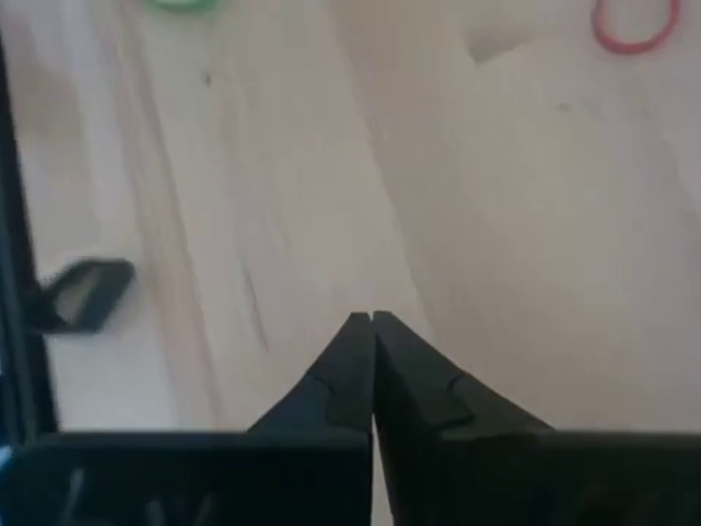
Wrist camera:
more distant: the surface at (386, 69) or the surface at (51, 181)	The surface at (51, 181)
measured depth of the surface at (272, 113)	0.205 meters
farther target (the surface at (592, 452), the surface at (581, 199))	The surface at (581, 199)
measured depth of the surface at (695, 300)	0.157 meters
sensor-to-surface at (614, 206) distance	0.166 meters
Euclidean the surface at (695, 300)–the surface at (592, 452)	0.152 meters
